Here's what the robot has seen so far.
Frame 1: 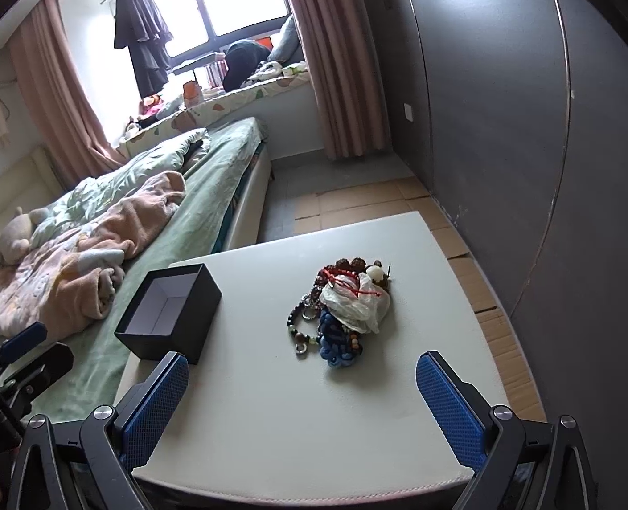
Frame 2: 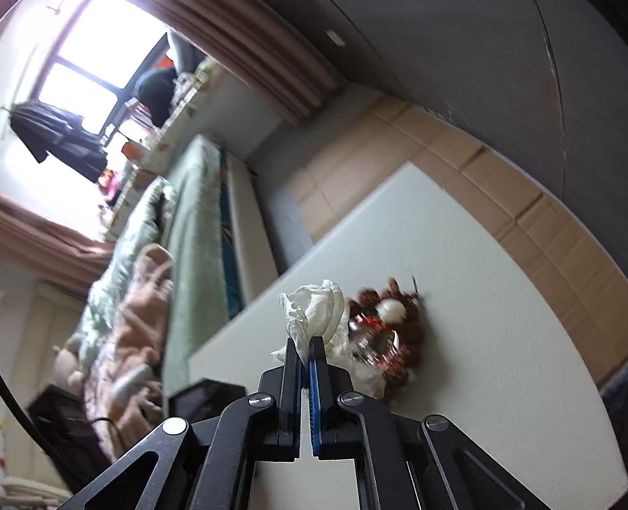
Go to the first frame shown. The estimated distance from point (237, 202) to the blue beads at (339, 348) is 85.6 cm.
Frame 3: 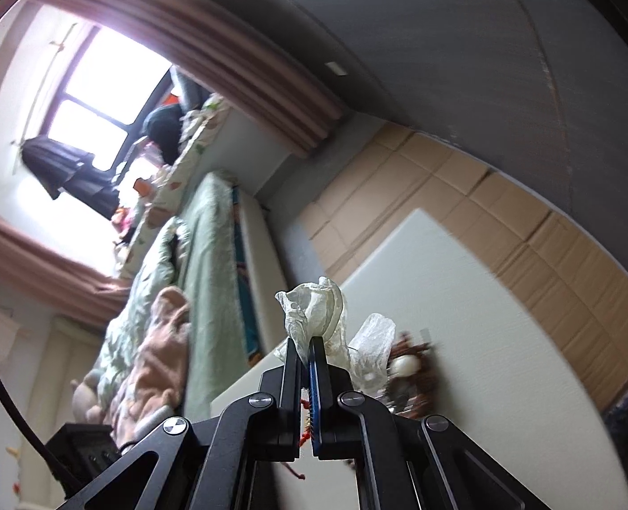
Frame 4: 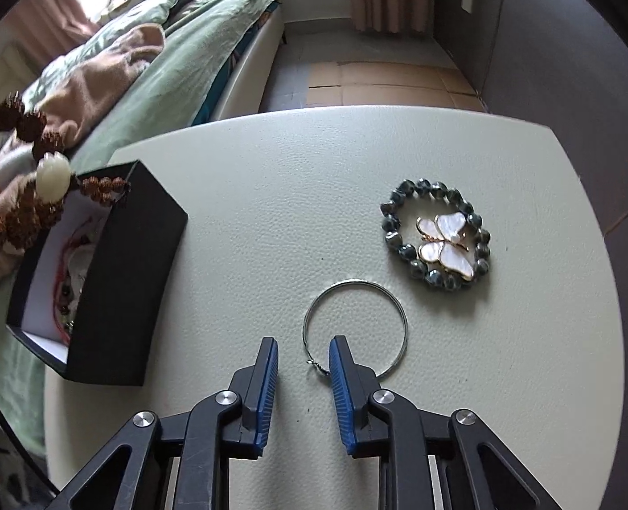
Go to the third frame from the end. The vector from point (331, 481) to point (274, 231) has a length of 109.6 cm.
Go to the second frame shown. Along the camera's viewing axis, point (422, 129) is 87.3 cm out.
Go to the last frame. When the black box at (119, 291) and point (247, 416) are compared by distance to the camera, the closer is point (247, 416).
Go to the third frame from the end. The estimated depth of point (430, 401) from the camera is 16.0 cm.
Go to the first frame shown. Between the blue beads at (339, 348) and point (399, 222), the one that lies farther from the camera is point (399, 222).
